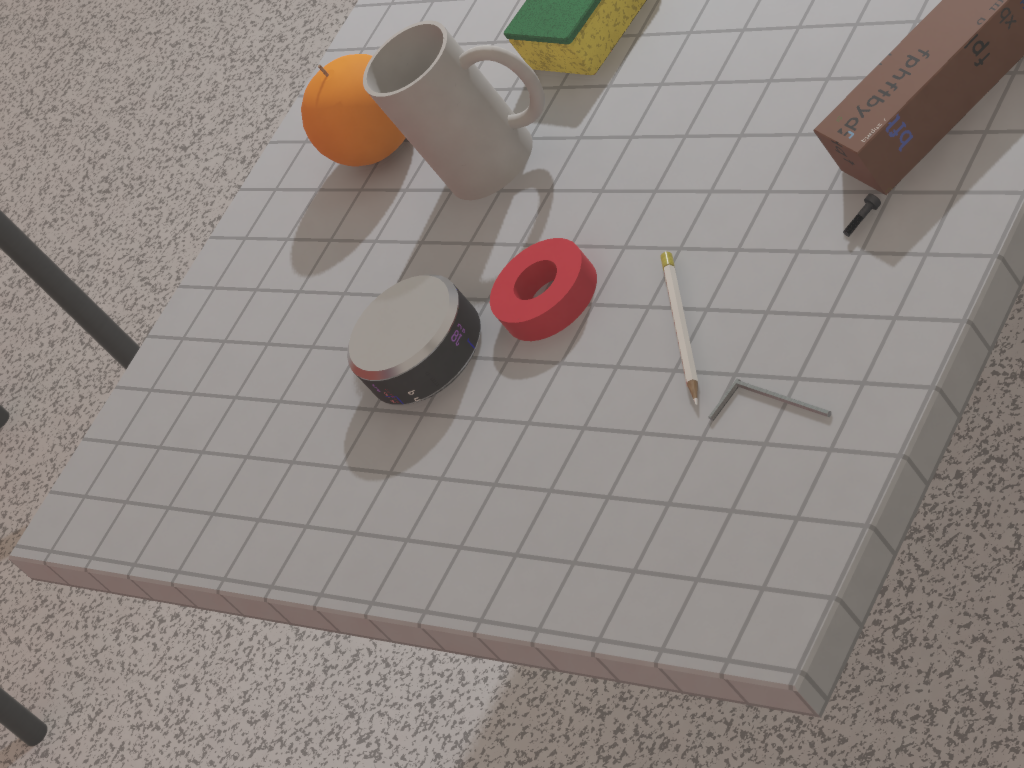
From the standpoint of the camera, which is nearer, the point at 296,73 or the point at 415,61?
the point at 415,61

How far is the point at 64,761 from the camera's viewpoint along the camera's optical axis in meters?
2.669

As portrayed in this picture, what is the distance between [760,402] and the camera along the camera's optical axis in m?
1.506

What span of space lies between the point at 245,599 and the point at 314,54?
169.5 centimetres

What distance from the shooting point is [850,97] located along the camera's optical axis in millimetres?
1569

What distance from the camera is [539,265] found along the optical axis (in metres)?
1.674

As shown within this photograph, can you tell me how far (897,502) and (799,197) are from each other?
258 mm

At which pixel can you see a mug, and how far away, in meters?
(454,107), 1.733 meters

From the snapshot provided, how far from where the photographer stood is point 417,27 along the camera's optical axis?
1.758 metres

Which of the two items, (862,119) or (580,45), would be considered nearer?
(862,119)

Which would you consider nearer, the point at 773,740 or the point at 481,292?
the point at 481,292

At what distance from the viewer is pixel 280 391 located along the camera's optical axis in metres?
1.773

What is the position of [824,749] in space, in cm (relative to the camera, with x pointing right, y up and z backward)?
(25.1, -29.4, -213.4)

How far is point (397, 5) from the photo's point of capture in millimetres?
2001

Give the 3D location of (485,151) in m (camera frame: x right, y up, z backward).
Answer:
(-0.018, 0.154, -1.758)

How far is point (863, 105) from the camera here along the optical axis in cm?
155.7

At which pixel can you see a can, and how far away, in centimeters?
(414,339), 166.5 centimeters

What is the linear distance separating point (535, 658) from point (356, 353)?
11.04 inches

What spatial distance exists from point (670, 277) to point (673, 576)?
22.8 cm
